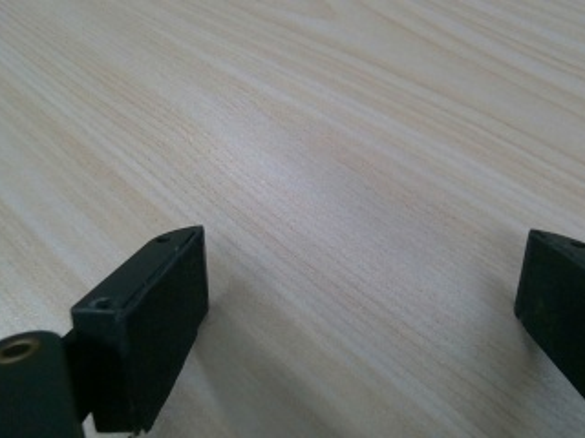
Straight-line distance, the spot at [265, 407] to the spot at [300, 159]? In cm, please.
7.4 centimetres
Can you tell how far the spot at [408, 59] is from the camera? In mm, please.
148 millimetres
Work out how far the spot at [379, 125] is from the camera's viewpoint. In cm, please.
13.5 centimetres
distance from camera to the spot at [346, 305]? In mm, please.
107 millimetres
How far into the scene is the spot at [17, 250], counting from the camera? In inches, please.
4.8 inches
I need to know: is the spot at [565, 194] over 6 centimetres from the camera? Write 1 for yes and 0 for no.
1
